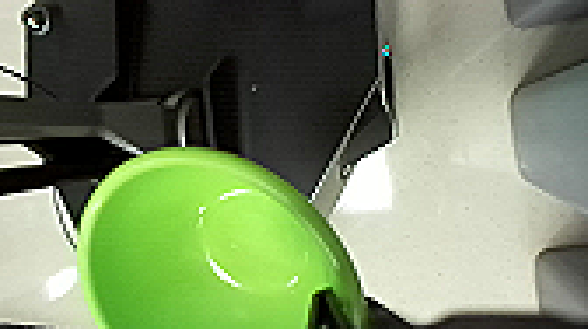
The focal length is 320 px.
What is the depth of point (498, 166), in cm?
64.8
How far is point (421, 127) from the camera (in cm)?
67.7
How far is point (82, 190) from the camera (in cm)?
53.8
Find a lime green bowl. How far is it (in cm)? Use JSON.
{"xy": [211, 250], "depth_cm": 17.6}
